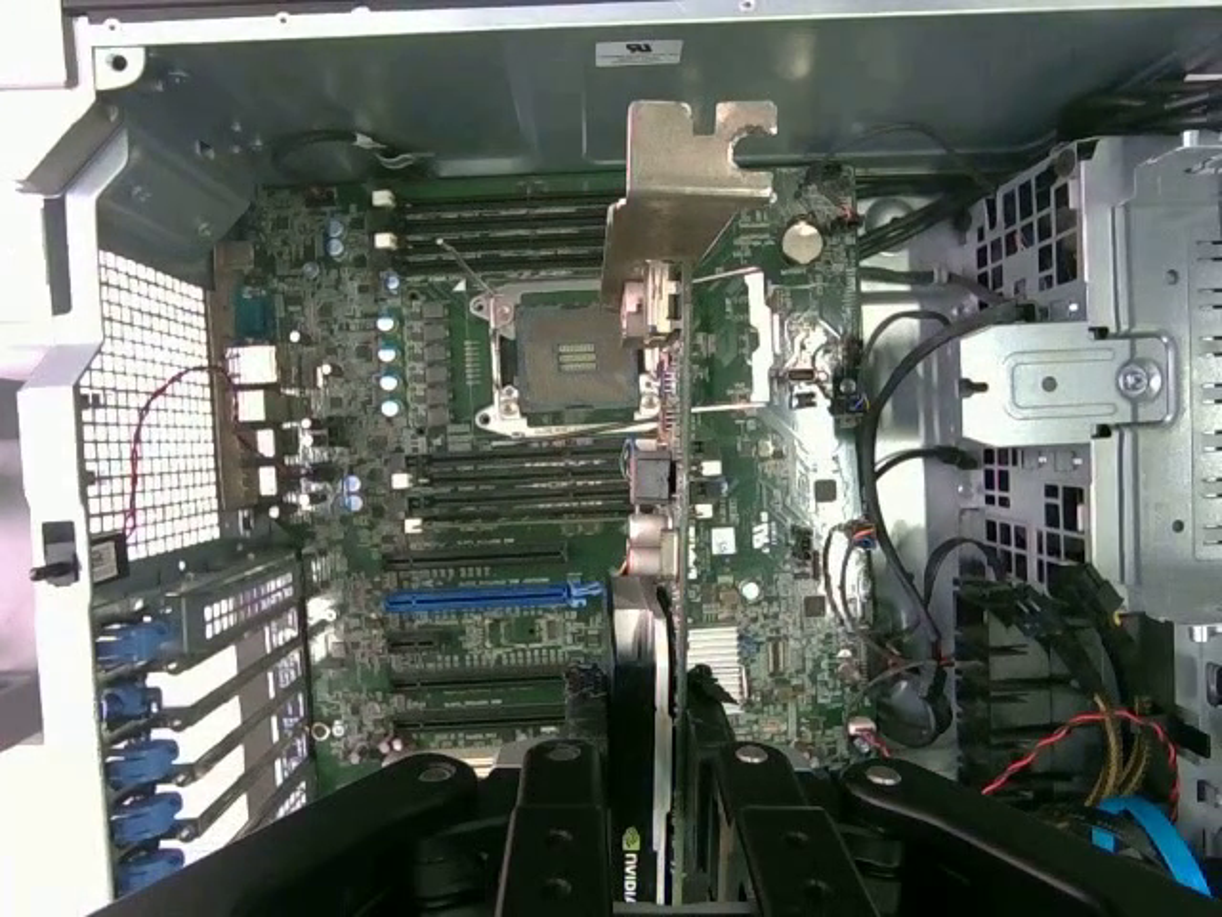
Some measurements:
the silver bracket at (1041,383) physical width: 4.7 cm
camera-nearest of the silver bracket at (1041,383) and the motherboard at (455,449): the silver bracket
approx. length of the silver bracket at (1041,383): 8.5 cm
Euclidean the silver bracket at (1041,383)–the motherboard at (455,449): 26.0 cm
